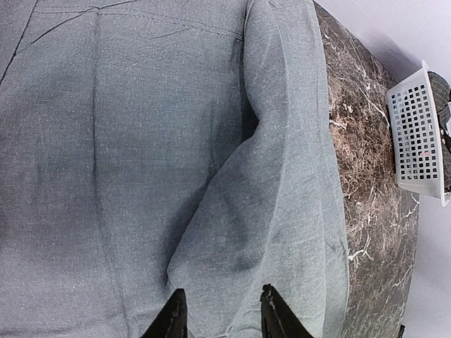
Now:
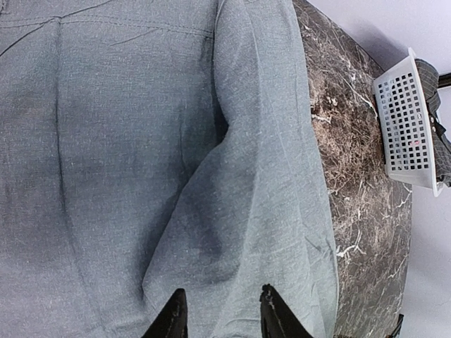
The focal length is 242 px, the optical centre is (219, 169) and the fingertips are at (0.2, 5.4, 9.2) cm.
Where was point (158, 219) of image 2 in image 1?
[186, 208]
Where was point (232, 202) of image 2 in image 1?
[260, 191]
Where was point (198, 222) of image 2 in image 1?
[225, 212]
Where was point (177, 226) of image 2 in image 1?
[205, 214]
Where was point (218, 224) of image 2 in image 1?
[246, 212]
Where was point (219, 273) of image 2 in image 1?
[244, 261]
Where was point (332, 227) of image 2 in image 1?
[345, 228]
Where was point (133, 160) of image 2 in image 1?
[166, 149]
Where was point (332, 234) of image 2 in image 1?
[345, 234]
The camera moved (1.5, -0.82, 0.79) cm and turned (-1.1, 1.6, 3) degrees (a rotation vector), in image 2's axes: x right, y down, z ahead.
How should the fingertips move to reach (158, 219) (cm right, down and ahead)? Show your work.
Match in image 1: (186, 208)
Lens distortion: too large to triangulate
Depth by eye ≈ 15.2 cm
Right of the camera ≈ -4.0 cm
Down from the camera ≈ 3.2 cm
From the fingertips = (right, down, depth) − fingertips = (-4.0, 3.2, 15.2) − (0.2, 5.4, 9.2) = (-4.2, -2.2, 6.0) cm
Between the fingers? no
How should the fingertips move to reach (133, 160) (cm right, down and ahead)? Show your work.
Match in image 1: (166, 149)
Lens distortion: too large to triangulate
Depth by eye ≈ 14.7 cm
Right of the camera ≈ -5.4 cm
Down from the camera ≈ -0.6 cm
From the fingertips = (right, down, depth) − fingertips = (-5.4, -0.6, 14.7) − (0.2, 5.4, 9.2) = (-5.6, -6.0, 5.5) cm
Between the fingers? no
